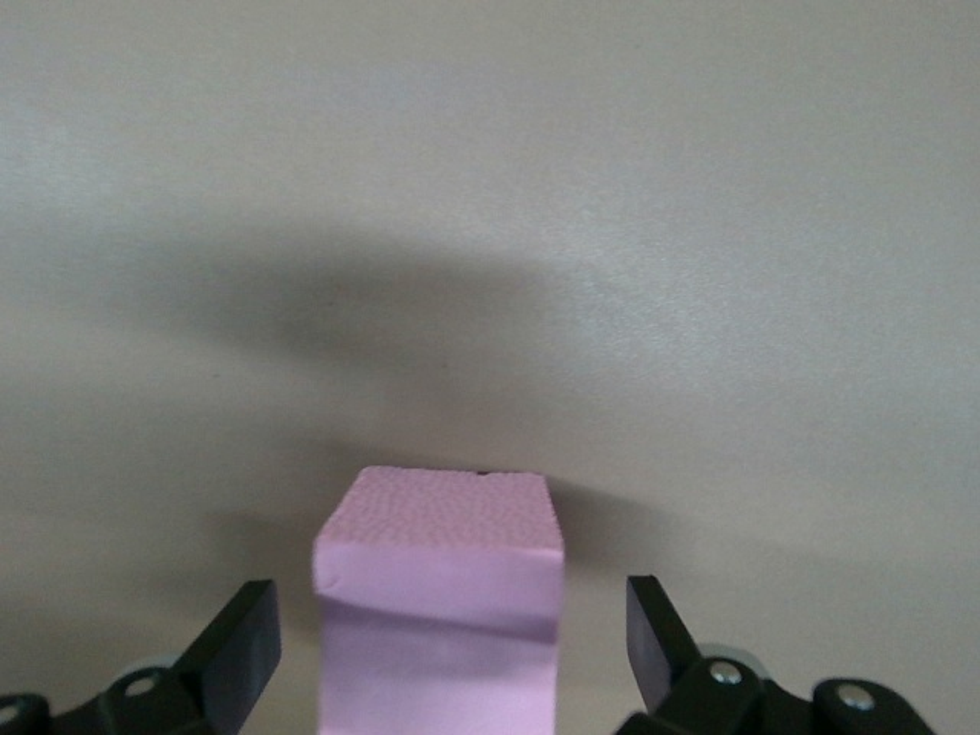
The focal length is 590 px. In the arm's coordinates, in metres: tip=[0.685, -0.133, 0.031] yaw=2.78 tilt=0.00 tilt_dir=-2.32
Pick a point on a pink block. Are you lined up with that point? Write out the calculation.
Pink block: at (437, 562)
Where the gripper would land: (454, 585)
Error right in the image ≈ -0.003 m
Error up in the image ≈ 0.017 m
Image right, in the arm's axes = (cos(yaw), sin(yaw)) = (cos(2.78), sin(2.78)) = (-0.935, 0.354)
Image up, in the arm's axes = (-sin(yaw), cos(yaw)) = (-0.354, -0.935)
Move = error right * image right + error up * image up = -0.003 * (-0.935, 0.354) + 0.017 * (-0.354, -0.935) = (-0.003, -0.017) m
New position = tip + move = (0.685, -0.133) + (-0.003, -0.017) = (0.682, -0.150) m
Length of the move = sqrt((-0.003)^2 + (-0.017)^2) = 0.017 m
Lined up (within 0.02 m)? 0.017 < 0.02, so yes
